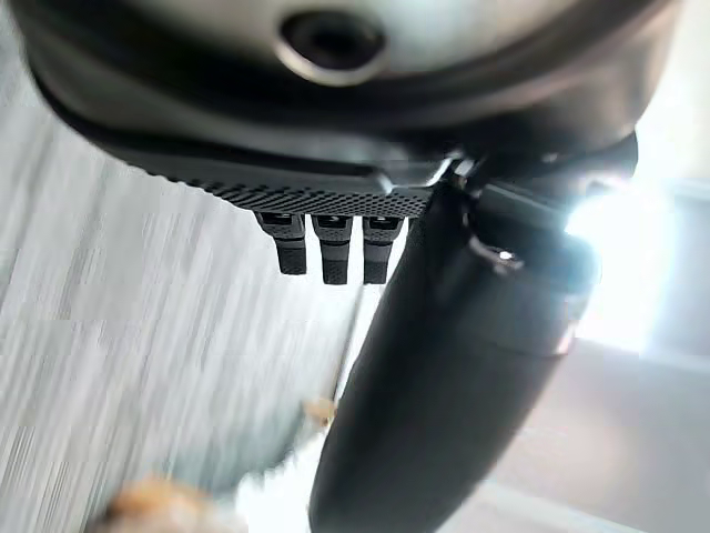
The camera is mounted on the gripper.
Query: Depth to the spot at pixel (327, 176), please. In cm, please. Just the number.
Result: 6.8
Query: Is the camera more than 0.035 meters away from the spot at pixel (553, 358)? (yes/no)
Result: Yes
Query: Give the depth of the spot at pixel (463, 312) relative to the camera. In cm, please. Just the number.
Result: 7.0
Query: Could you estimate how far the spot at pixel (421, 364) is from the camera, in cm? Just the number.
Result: 7.6
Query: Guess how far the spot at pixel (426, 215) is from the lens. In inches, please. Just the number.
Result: 3.1
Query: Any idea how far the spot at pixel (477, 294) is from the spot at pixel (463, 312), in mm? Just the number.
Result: 5
